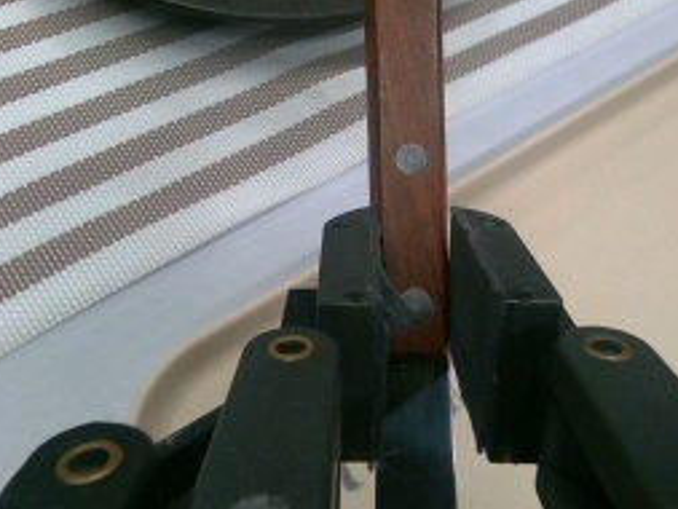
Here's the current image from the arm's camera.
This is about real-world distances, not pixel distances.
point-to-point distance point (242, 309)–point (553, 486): 4.1 in
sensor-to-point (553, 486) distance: 2.9 in
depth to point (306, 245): 7.5 in
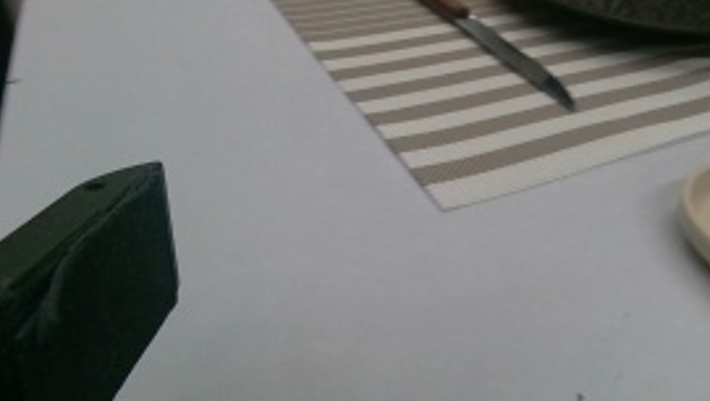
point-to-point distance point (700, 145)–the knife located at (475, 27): 5.5 in
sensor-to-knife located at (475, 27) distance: 12.8 in
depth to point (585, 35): 13.0 in
